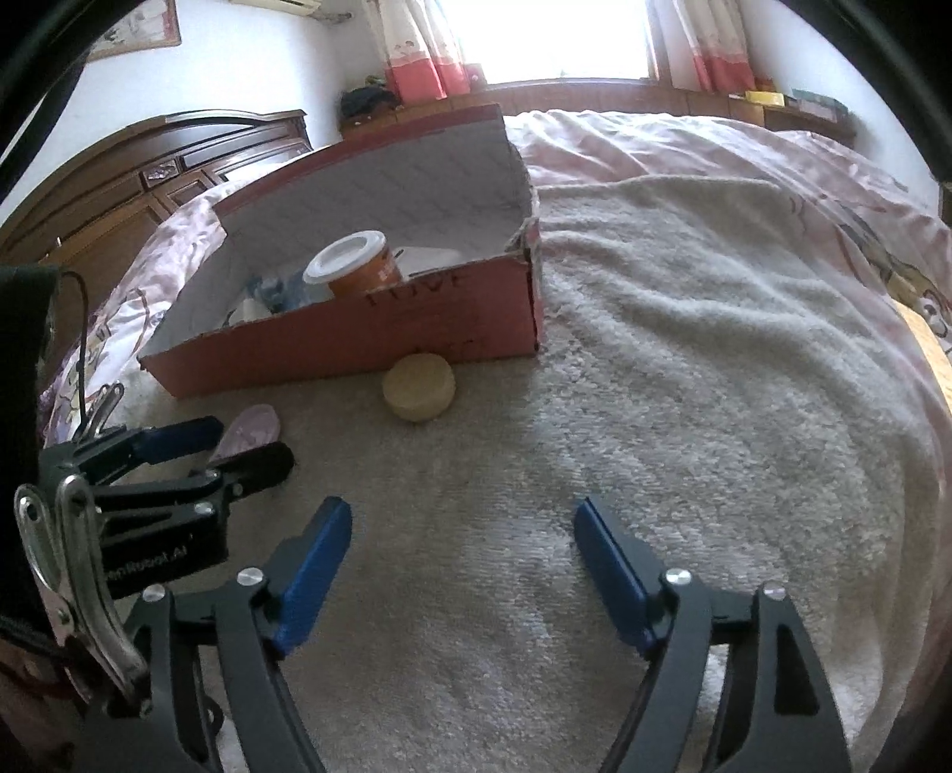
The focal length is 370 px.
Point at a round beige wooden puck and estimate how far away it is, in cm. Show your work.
Position in the image: (417, 385)
Opposite edges: (384, 398), (453, 376)
Span in pixels = sqrt((453 - 384)**2 + (398 - 376)**2) = 72 px
Real span ~ 3.1 cm
Distance = focal length * real span / span in pixels = 370 * 3.1 / 72 = 15.9 cm
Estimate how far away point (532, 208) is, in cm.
14.2
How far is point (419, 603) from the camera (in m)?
0.110
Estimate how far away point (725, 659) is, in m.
0.069
